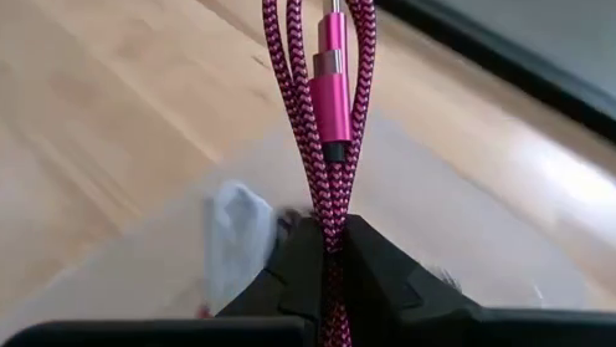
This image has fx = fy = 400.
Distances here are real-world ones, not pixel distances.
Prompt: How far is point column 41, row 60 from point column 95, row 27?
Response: 4.3 centimetres

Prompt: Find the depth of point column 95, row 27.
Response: 27.7 centimetres

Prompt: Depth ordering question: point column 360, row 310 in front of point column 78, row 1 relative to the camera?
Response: yes

